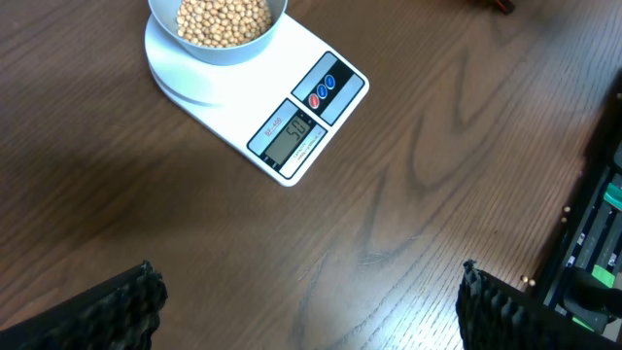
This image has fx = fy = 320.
Is the scale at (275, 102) leftward or rightward of the gripper?
It's left for the scale.
how far is the hand from the bowl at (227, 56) at the finger tips
No need to be exact.
0.24 m in a straight line.
What is the projected distance from the fingertips to the scale along the approach direction? No need to be exact.
Roughly 0.25 m.
